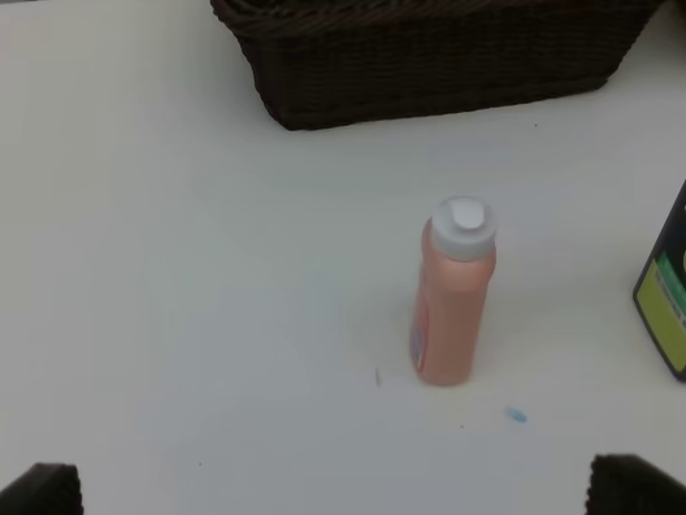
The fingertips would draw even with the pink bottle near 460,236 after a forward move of 8.7 inches.
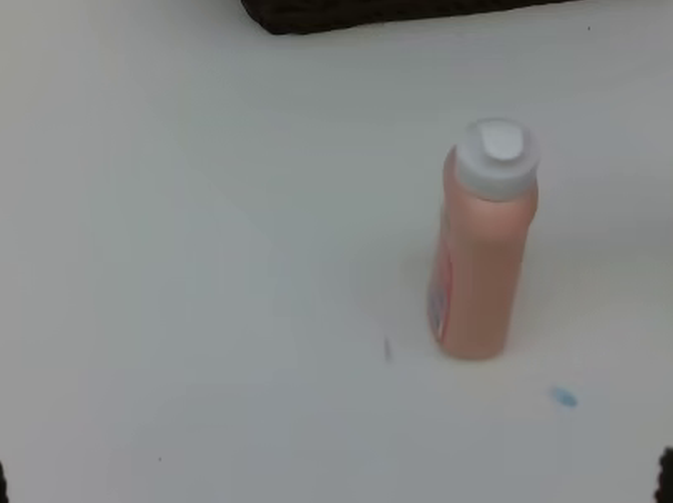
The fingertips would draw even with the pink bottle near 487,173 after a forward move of 8.7 inches.
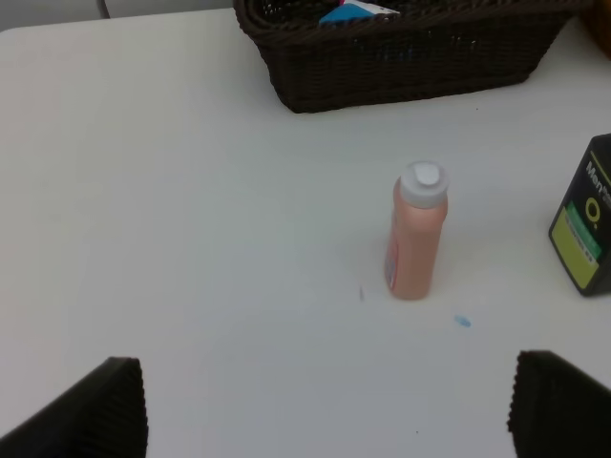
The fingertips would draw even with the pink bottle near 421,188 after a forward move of 8.7 inches.
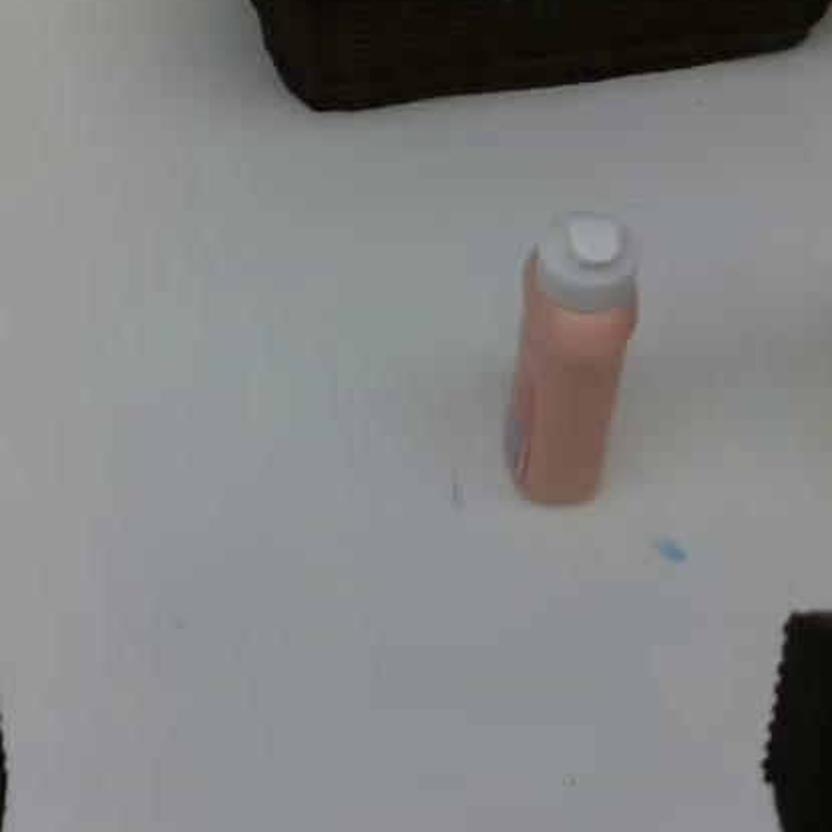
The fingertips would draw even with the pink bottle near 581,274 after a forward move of 8.7 inches.
